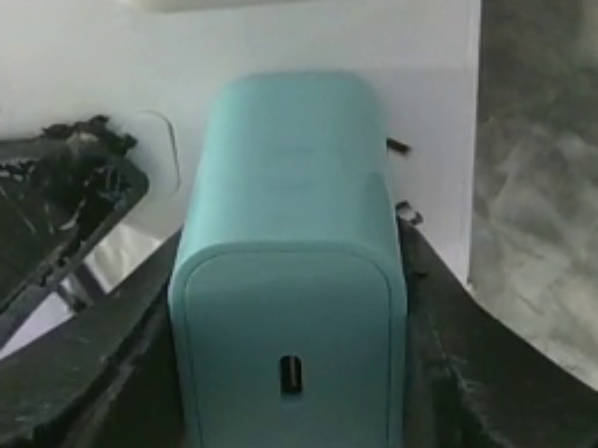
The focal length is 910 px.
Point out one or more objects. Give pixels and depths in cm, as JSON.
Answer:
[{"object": "teal plug", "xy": [288, 357], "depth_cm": 11.3}]

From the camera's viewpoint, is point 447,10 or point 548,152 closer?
point 447,10

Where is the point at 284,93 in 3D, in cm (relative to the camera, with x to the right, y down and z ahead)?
(-0.2, -1.9, 13.1)

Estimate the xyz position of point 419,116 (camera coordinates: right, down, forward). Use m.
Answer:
(0.019, -0.017, 0.141)

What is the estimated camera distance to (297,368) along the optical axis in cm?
11.5

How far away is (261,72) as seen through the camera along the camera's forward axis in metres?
0.136

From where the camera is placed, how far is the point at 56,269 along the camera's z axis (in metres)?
0.143

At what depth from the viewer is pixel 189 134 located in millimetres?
142

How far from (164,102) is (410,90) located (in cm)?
3.8

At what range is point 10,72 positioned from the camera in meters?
0.136

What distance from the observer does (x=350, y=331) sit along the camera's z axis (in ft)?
0.361

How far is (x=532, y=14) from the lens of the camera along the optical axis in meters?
0.147

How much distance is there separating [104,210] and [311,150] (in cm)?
3.8

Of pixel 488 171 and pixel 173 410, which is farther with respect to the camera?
pixel 488 171

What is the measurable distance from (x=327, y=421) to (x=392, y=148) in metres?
0.048

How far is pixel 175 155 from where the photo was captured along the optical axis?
0.472 feet

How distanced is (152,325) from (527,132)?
0.277 feet

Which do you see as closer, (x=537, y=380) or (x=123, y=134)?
(x=537, y=380)
